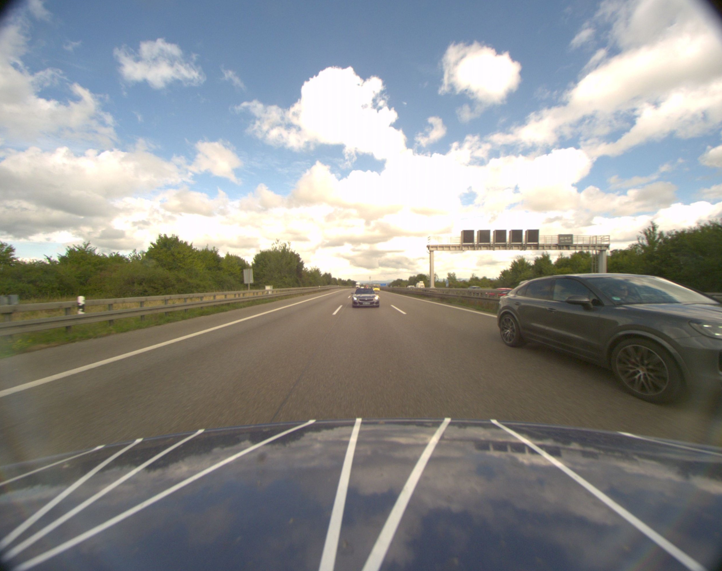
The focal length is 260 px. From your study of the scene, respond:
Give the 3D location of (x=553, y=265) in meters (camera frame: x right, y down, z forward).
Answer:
(34.93, -3.66, 47.73)

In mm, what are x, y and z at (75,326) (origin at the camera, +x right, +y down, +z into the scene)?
(-8499, 1234, 7759)

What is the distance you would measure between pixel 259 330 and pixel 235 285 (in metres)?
32.5

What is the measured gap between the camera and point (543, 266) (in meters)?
48.1

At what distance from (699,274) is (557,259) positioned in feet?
99.5

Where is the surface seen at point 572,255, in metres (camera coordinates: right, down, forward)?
(41.96, -6.00, 52.46)

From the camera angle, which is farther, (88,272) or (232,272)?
(232,272)

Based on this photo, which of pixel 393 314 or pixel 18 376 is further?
pixel 393 314

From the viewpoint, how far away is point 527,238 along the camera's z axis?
3097 cm

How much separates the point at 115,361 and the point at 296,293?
30.1m

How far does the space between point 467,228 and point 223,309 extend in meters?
26.9

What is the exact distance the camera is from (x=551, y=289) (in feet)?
23.4

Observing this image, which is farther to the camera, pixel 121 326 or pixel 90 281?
pixel 90 281

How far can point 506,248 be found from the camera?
103 feet

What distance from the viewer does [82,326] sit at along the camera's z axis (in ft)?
26.1

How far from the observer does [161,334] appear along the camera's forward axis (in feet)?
30.3

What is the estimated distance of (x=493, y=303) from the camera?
689 cm

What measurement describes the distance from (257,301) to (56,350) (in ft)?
46.6

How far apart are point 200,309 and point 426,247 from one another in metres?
24.8

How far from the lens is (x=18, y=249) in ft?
78.4

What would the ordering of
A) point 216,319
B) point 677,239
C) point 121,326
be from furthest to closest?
1. point 677,239
2. point 216,319
3. point 121,326

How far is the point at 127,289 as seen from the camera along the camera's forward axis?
2205 centimetres

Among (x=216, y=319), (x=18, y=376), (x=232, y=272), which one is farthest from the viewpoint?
(x=232, y=272)
